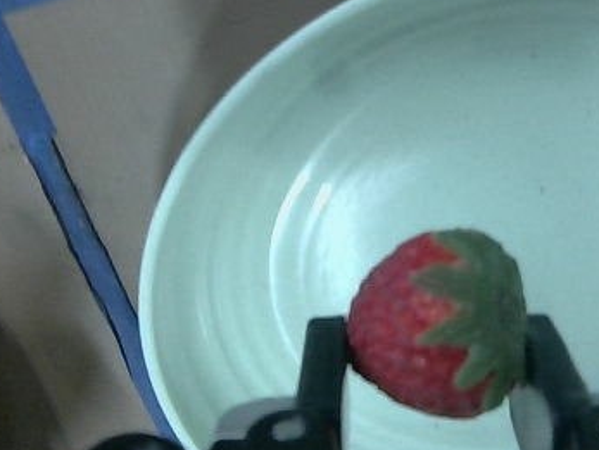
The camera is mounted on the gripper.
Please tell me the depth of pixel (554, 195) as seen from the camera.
about 20.9 cm
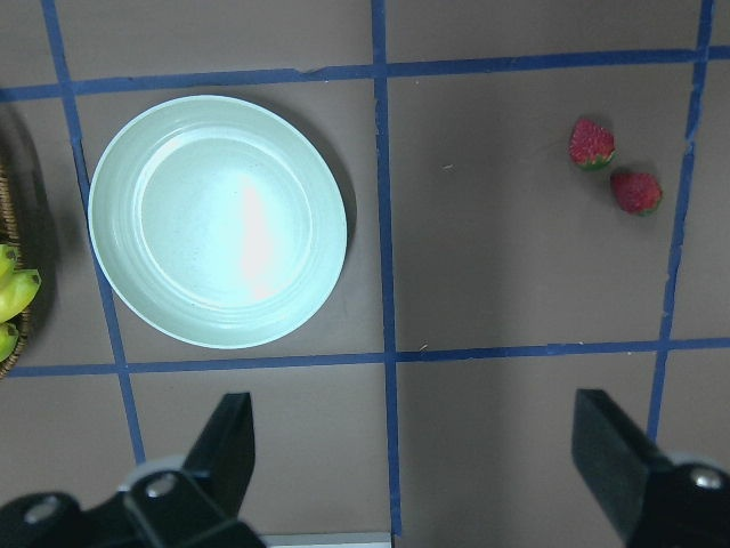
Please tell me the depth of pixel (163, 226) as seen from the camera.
about 42.8 cm
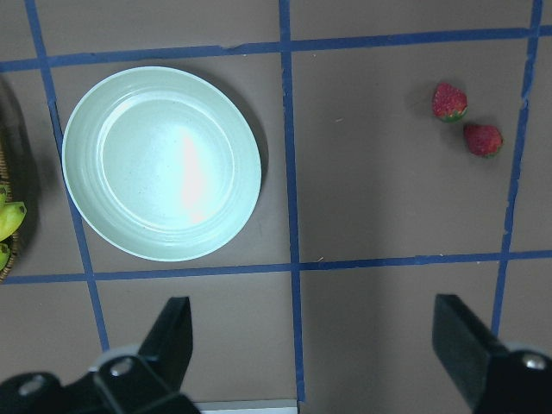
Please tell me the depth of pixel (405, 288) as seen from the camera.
about 47.4 cm
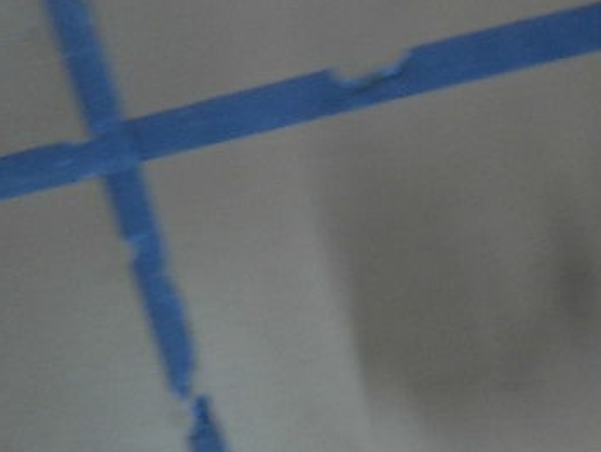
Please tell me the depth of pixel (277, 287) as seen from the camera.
about 19.1 cm
